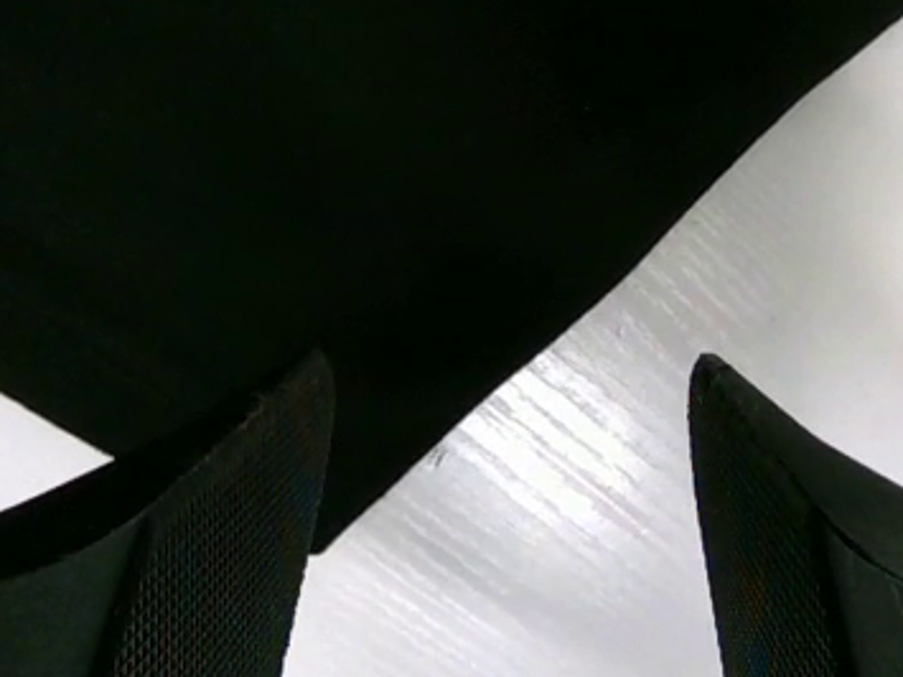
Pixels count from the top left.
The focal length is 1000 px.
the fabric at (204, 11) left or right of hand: left
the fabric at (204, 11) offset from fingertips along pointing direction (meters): 0.046
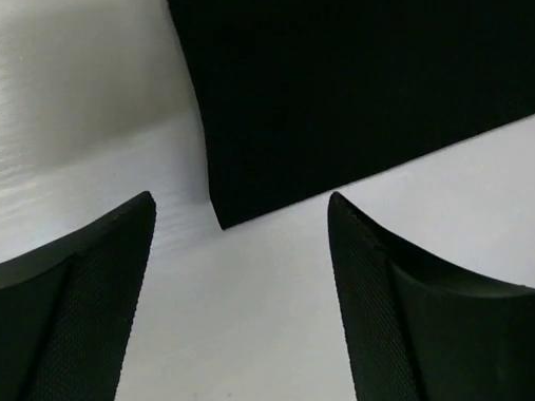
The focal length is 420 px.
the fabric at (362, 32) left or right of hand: right
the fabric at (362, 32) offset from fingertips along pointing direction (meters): 0.082
